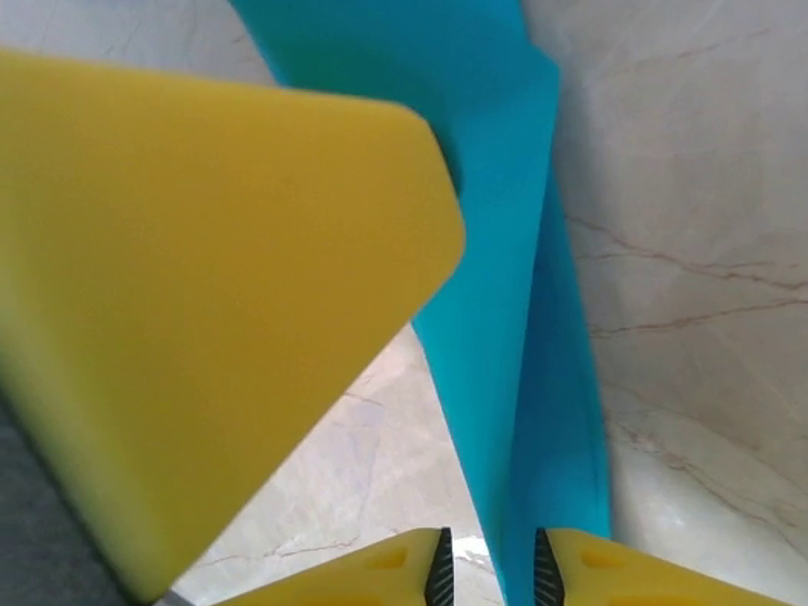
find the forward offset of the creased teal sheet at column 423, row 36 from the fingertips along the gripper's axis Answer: About 4.1 cm.
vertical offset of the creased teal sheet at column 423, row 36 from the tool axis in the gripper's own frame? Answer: Up: 7.2 cm.
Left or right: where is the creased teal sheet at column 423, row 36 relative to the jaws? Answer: Left.
